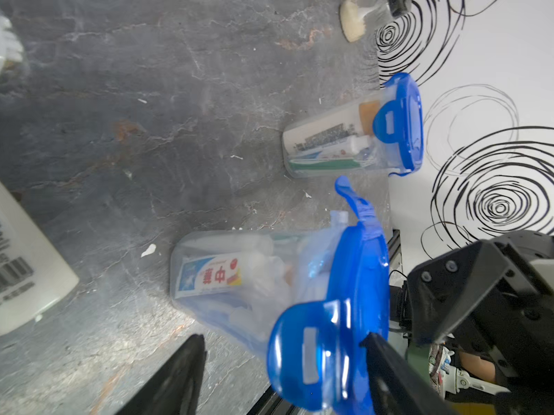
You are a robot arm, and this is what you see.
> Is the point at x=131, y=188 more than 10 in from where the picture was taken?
No.
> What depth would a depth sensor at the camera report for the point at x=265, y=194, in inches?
10.7
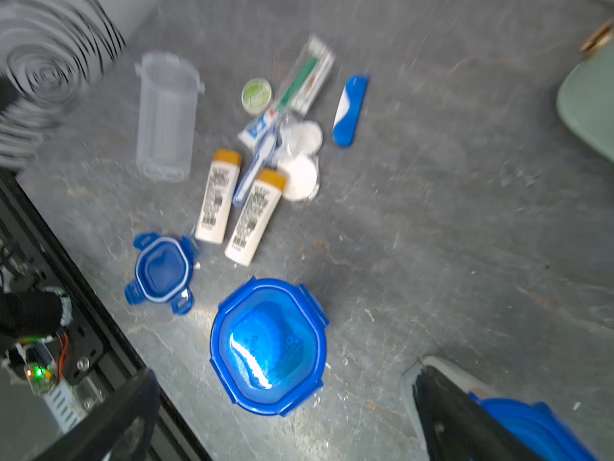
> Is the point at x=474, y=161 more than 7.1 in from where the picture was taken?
Yes.
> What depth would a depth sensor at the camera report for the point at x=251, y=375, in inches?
7.3
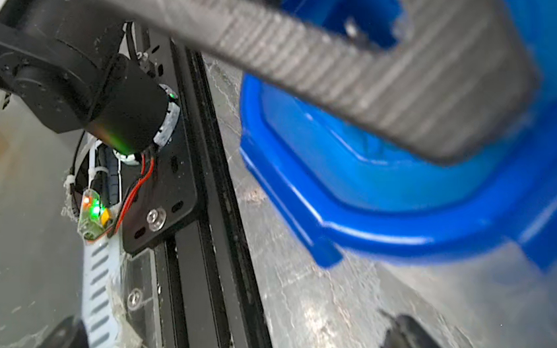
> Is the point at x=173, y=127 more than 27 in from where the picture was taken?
No.
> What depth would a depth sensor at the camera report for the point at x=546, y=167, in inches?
3.0
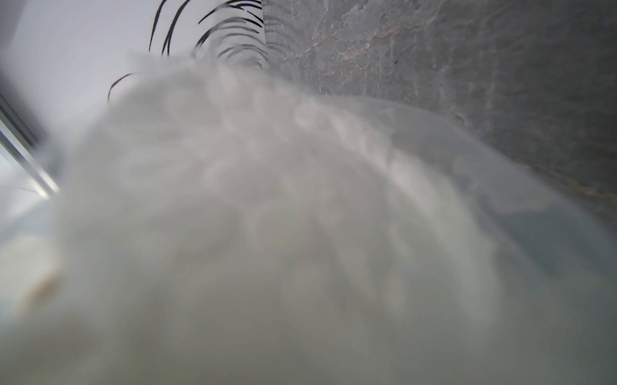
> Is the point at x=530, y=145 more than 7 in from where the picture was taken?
No.
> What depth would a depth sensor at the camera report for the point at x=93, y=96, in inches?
13.3
